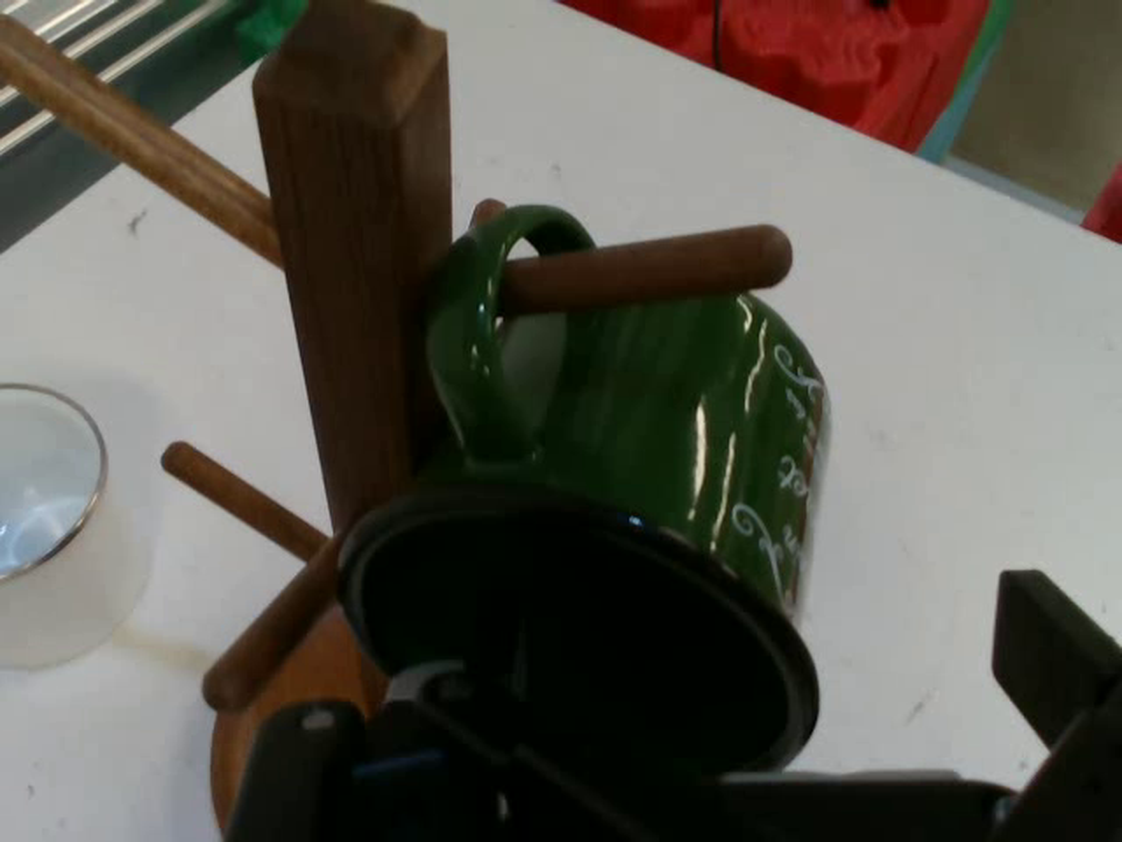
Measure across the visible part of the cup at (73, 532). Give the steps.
Physical size ≈ 10.2 cm
Edges: (73, 402), (73, 656)
Apparent size = 656 − 402 = 254 px
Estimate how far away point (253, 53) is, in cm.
86.4
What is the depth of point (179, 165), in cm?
19.0
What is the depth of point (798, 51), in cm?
78.0
